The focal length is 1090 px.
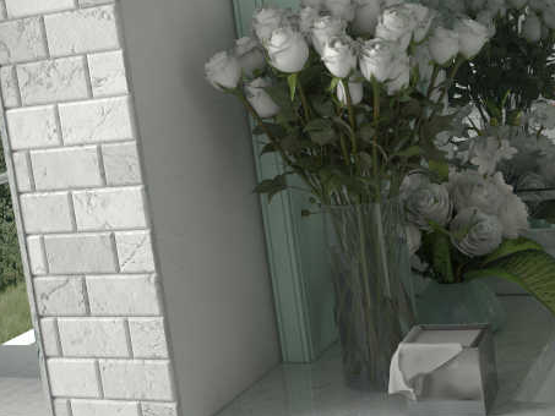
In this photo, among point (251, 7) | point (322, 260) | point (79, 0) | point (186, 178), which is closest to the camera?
point (79, 0)

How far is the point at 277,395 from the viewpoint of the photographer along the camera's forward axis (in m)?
1.80

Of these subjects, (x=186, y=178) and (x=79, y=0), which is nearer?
(x=79, y=0)

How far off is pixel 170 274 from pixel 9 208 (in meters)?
0.44

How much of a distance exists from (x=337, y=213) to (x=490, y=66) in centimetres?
61

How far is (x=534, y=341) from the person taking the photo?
74.9 inches

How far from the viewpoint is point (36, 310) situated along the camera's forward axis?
5.63ft

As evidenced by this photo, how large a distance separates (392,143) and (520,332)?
52 centimetres

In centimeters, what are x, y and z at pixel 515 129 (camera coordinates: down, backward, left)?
(-16, -215, -47)

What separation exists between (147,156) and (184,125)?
12cm

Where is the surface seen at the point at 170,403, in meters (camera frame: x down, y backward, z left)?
(0.29, -1.65, 0.16)

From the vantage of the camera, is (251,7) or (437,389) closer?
(437,389)

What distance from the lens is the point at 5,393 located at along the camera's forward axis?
6.30ft

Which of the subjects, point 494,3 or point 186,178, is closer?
point 186,178

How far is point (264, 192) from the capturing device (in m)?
1.73

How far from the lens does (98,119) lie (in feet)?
5.23

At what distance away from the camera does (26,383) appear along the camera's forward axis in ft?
6.44

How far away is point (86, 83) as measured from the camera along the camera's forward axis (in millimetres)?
1592

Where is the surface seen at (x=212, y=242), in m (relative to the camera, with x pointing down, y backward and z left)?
(0.06, -1.77, 0.11)

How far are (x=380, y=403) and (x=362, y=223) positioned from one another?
280mm

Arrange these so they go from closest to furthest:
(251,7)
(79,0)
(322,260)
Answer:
1. (79,0)
2. (251,7)
3. (322,260)

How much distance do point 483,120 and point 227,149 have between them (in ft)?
1.98

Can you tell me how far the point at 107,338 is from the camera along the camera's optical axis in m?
1.67
